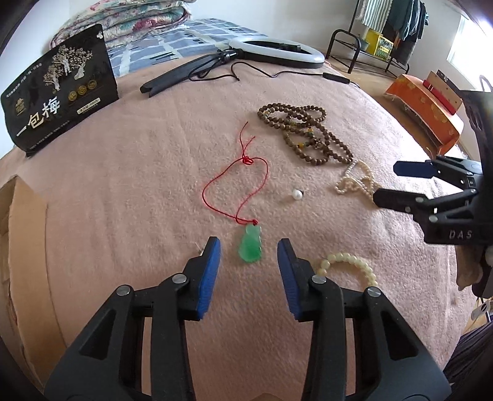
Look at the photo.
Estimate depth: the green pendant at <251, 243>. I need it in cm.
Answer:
around 14.2 cm
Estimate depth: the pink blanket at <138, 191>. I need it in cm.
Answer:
around 15.7 cm
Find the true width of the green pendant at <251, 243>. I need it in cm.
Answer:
around 1.6 cm
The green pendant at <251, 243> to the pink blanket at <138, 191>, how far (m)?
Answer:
around 0.113 m
